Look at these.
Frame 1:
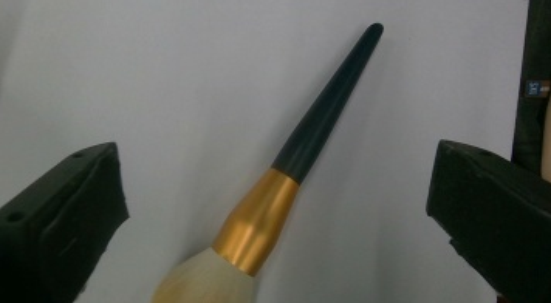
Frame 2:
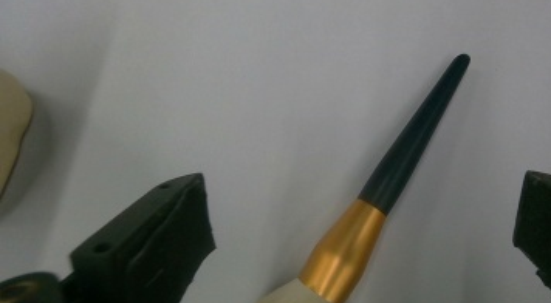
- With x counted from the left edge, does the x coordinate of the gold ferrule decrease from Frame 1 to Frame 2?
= no
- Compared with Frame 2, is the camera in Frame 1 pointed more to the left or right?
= right
